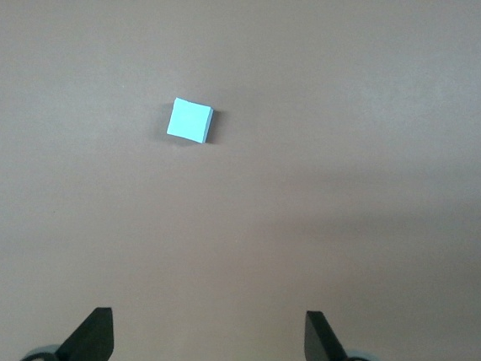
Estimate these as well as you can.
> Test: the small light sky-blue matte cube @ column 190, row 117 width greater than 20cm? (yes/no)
no
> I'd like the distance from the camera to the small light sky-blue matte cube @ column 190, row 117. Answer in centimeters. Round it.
53cm
